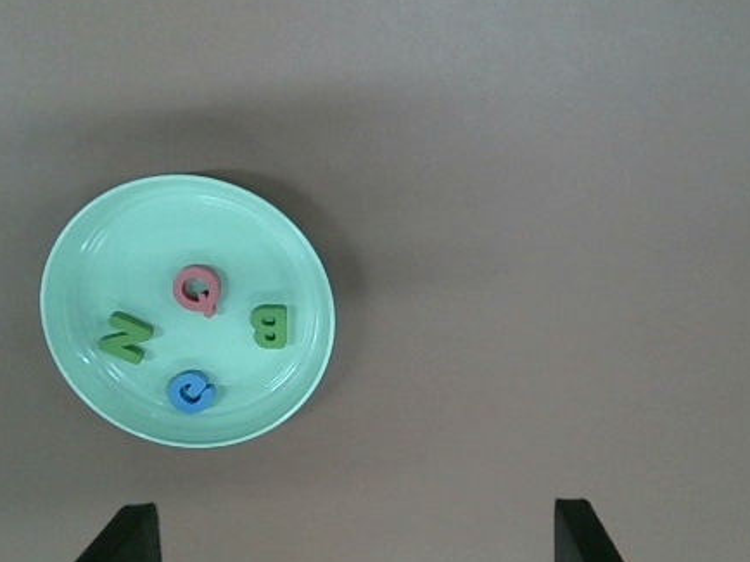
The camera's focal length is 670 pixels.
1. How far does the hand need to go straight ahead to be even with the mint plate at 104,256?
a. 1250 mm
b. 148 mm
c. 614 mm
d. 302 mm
d. 302 mm
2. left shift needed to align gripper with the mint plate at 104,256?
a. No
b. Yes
b. Yes
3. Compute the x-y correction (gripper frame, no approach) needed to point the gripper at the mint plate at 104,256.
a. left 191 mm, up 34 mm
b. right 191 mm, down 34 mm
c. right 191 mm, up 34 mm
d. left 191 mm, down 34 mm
a. left 191 mm, up 34 mm
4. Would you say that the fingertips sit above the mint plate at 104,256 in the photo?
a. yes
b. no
b. no
